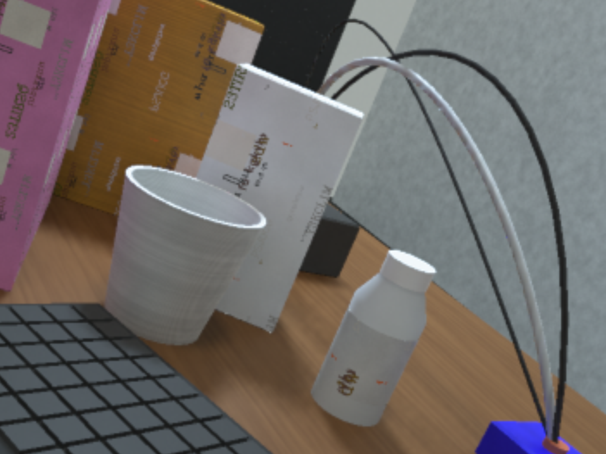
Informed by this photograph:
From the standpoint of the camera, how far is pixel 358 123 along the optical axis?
522 mm

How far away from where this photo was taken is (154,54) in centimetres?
63.8

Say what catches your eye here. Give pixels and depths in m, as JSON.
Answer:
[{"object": "cup", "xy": [175, 252], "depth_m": 0.445}, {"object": "box", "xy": [278, 175], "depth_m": 0.532}, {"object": "bottle", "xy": [375, 340], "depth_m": 0.455}]

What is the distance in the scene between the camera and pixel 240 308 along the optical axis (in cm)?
55.4

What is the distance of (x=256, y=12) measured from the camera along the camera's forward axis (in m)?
1.115

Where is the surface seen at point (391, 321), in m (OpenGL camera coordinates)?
(0.051, -0.055, -0.452)

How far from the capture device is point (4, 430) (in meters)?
0.301

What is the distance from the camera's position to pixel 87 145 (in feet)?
2.133

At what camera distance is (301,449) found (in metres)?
0.413

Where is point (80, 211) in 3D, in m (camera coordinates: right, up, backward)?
(-0.181, 0.012, -0.645)

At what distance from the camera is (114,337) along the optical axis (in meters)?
0.415
